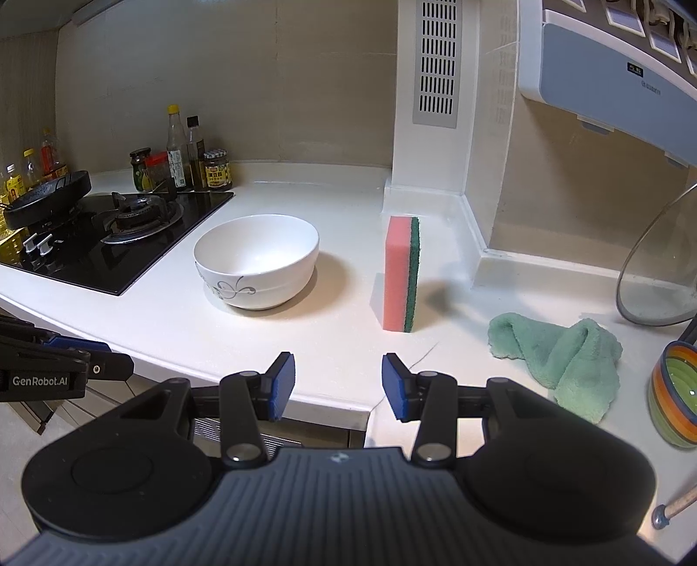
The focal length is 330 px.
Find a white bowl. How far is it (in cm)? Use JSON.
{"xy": [255, 262], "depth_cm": 45.6}
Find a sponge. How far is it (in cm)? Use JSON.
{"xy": [403, 242], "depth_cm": 31.1}
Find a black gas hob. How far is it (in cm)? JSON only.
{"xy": [103, 250], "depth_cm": 51.3}
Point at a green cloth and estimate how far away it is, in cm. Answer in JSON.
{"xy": [574, 360], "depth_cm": 26.2}
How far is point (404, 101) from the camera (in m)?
0.51
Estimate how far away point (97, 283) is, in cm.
42.7
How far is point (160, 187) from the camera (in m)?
0.62
